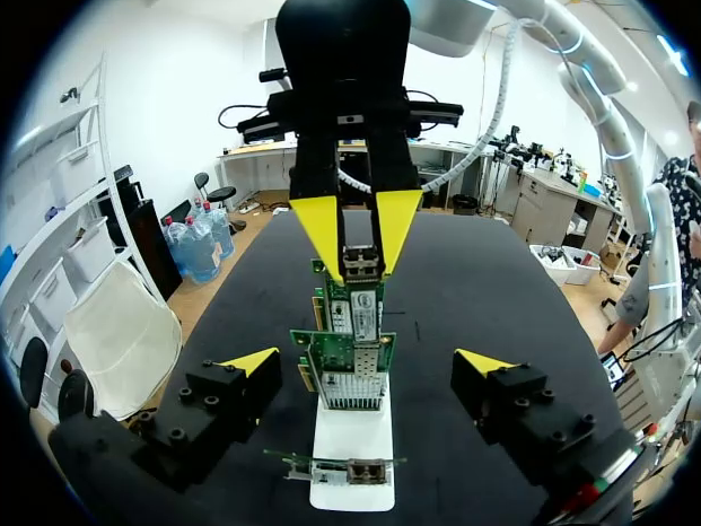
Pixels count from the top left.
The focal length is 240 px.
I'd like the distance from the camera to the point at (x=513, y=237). approximately 53.4 centimeters
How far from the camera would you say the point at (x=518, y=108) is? approximately 186.3 centimeters
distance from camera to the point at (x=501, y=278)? approximately 40.1 centimeters
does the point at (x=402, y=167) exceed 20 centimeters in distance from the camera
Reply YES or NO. NO
